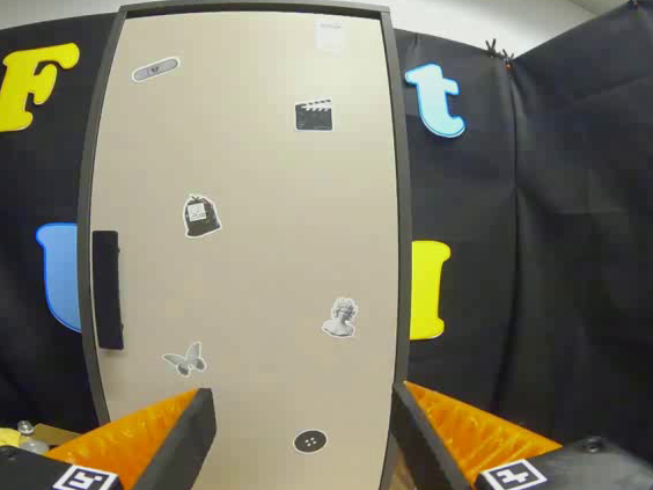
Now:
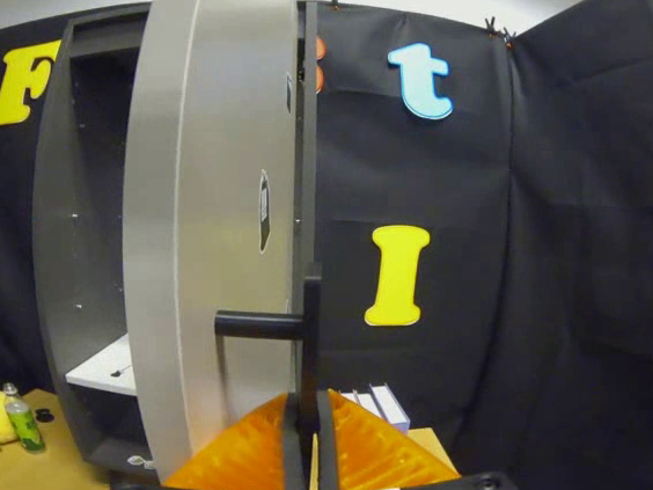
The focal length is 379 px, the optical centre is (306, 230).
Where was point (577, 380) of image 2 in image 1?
[592, 372]
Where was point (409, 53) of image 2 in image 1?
[423, 73]
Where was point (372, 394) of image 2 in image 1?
hidden
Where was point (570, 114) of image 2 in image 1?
[569, 130]
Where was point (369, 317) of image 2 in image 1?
hidden
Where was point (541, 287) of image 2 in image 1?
[552, 290]
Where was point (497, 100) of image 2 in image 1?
[500, 119]
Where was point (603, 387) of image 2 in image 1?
[618, 375]
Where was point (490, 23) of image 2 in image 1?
[491, 45]
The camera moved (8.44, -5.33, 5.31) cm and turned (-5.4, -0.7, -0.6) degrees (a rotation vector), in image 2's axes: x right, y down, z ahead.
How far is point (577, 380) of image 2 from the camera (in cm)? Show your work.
Same point in image 1: (592, 372)
Lens distortion: too large to triangulate
Depth by eye ≈ 64.9 cm
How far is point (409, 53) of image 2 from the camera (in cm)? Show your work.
Same point in image 1: (423, 73)
Lens distortion: too large to triangulate
Depth by eye ≈ 89.9 cm
